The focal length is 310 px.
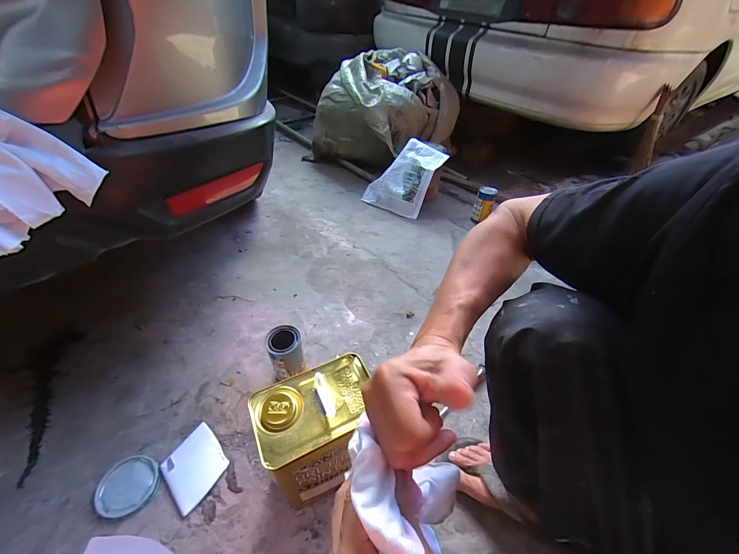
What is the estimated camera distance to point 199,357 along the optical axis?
747mm

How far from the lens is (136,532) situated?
0.508m

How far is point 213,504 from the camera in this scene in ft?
1.781

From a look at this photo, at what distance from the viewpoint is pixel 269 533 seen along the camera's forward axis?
0.516m

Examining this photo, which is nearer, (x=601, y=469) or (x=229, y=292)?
(x=601, y=469)

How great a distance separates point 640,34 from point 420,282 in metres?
1.213

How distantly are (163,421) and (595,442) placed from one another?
28.72 inches

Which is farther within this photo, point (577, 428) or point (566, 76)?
point (566, 76)

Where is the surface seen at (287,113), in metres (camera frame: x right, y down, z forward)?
(-0.557, -1.113, 2.133)

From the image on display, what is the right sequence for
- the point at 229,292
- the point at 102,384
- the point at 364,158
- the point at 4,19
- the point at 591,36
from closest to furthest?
1. the point at 4,19
2. the point at 102,384
3. the point at 229,292
4. the point at 591,36
5. the point at 364,158

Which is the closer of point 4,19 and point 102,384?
point 4,19

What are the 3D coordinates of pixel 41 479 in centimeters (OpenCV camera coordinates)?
(-57.6, 35.5, 54.9)

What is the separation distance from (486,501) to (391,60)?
1778 mm

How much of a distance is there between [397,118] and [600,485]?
4.725 ft

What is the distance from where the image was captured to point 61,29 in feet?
1.168

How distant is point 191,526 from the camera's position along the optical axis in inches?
20.54

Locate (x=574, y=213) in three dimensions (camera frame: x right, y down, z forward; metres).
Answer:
(0.196, -0.060, 0.298)

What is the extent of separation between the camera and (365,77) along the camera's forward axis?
135.1cm

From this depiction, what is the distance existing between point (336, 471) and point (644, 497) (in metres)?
0.372

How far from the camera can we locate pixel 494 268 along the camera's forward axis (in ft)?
1.108

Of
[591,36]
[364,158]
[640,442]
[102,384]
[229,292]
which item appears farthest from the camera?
[364,158]

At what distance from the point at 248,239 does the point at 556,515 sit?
1.061 metres

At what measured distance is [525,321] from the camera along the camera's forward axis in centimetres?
30.2
